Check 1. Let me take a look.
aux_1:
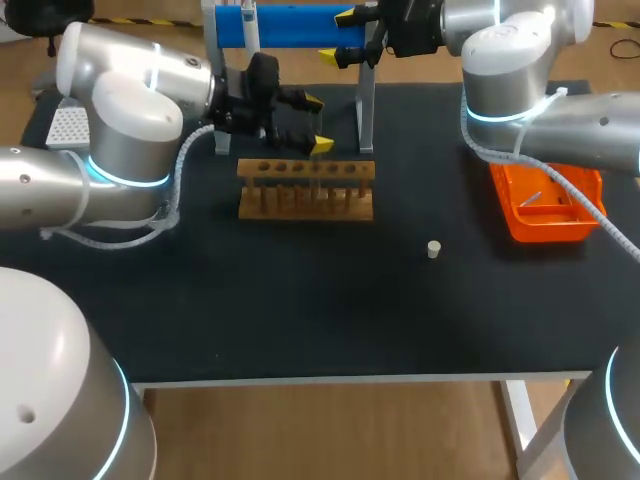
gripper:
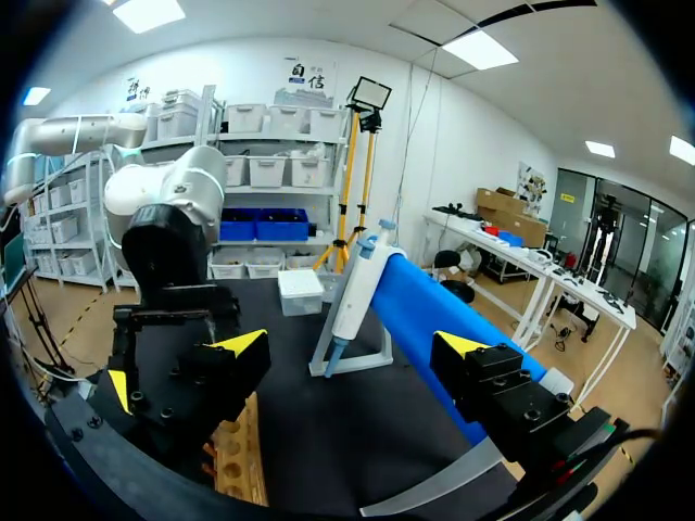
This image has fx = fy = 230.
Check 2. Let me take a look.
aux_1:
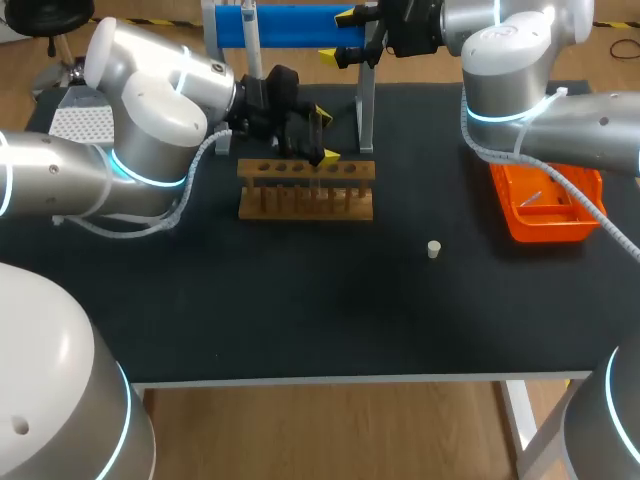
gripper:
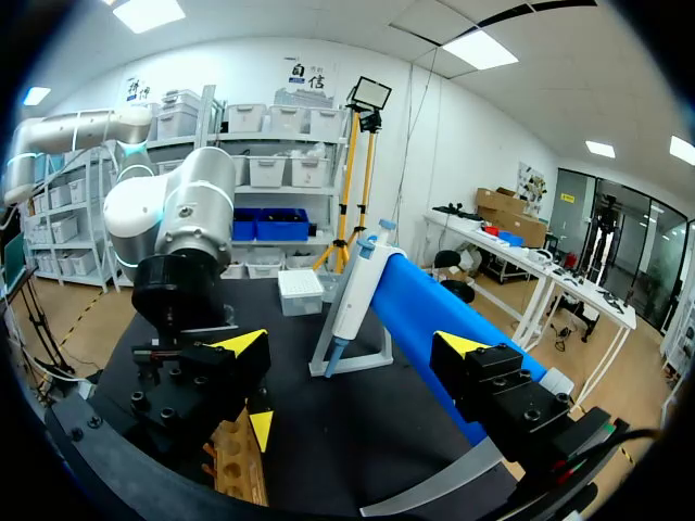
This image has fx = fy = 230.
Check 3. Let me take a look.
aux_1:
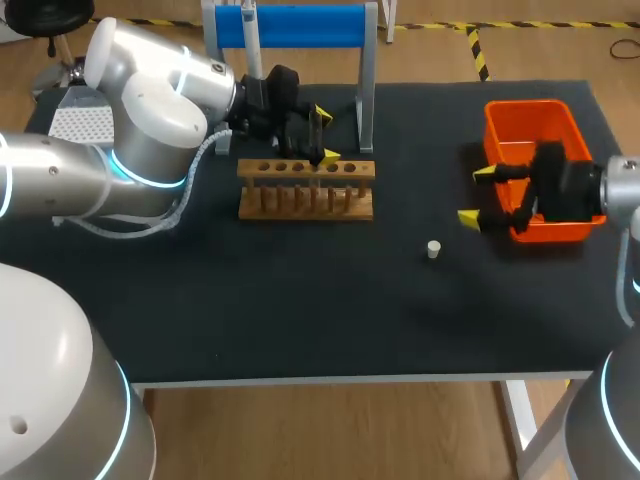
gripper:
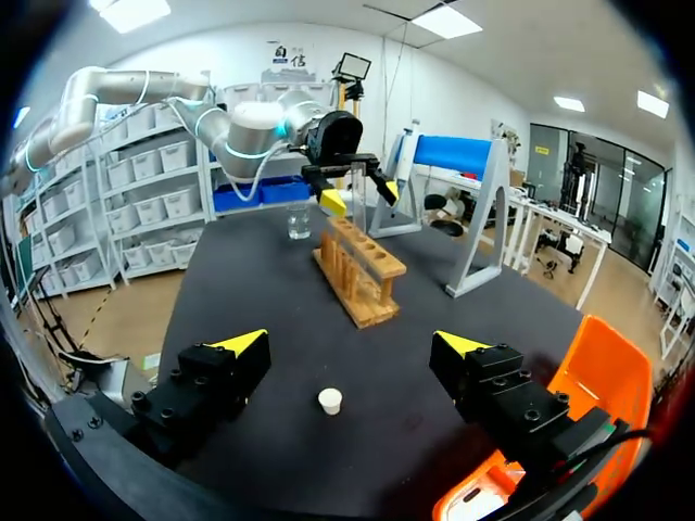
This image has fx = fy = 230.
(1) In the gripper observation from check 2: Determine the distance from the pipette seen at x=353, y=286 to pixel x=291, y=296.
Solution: about 0.32 m
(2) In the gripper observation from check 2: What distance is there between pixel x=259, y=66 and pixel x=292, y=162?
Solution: about 1.30 m
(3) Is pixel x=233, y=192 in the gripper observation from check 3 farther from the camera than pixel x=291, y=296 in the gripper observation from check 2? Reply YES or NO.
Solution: YES
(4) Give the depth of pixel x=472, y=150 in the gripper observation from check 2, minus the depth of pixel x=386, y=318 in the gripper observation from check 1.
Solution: 2.42 m
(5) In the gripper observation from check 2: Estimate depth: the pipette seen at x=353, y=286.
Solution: about 0.24 m
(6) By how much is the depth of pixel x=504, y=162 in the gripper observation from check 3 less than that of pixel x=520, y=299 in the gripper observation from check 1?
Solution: 1.99 m
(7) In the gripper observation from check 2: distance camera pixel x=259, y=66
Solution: about 1.58 m
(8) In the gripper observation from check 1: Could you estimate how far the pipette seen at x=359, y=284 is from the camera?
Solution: about 0.24 m
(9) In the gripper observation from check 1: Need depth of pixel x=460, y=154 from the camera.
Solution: about 2.62 m
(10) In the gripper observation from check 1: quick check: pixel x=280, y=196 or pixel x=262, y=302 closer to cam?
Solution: pixel x=262, y=302
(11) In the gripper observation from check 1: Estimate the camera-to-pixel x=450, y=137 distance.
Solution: about 2.49 m
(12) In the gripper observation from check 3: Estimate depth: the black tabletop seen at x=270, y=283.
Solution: about 0.40 m
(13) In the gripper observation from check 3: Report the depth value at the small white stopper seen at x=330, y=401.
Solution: about 0.18 m
